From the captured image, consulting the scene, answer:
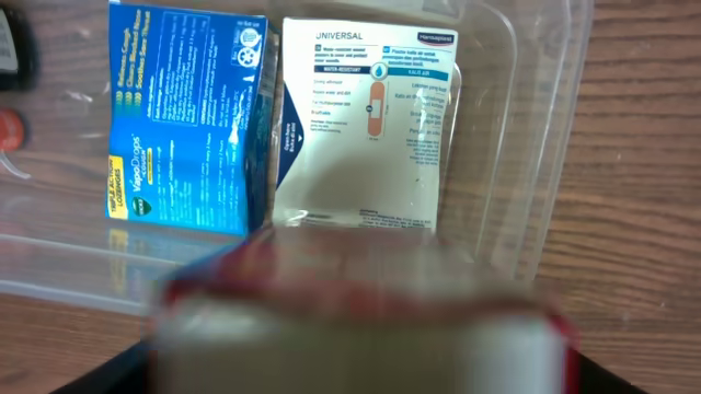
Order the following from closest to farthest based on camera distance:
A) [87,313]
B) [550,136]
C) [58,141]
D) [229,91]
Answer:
[229,91], [550,136], [58,141], [87,313]

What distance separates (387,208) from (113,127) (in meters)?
0.148

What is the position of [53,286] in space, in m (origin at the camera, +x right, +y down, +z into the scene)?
(-0.205, 0.063, 0.245)

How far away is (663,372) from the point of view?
0.216m

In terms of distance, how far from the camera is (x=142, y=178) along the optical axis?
0.610ft

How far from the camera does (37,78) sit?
0.723 ft

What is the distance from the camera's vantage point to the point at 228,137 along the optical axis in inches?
7.01

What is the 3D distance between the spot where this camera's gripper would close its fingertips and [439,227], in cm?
13.1

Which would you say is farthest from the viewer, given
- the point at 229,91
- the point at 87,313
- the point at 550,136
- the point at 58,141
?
the point at 87,313

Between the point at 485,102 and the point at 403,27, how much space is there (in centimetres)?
6.6

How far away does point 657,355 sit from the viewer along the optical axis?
8.43 inches

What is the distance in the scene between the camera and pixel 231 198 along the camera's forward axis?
0.604 feet

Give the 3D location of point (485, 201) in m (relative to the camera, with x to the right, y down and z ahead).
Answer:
(0.081, 0.004, 0.208)

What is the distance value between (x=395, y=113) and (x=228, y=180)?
0.091 m

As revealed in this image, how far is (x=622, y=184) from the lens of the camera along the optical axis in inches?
7.84

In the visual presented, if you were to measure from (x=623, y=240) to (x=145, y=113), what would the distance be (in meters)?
0.273

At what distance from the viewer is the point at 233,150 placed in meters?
0.179

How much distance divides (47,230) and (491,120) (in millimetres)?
294

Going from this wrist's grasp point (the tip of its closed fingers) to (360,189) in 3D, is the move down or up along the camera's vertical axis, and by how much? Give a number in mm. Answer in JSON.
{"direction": "up", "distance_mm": 38}

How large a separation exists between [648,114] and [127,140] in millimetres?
278

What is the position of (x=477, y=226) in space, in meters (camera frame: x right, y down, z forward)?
(0.077, 0.018, 0.211)

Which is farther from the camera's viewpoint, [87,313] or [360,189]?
[87,313]

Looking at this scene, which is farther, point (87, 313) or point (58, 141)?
point (87, 313)

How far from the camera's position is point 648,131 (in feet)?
0.633

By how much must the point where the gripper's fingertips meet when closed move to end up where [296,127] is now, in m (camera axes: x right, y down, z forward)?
(-0.026, -0.070, 0.088)

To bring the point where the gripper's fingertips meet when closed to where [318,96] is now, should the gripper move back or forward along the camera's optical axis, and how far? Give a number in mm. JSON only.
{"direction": "forward", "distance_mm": 83}
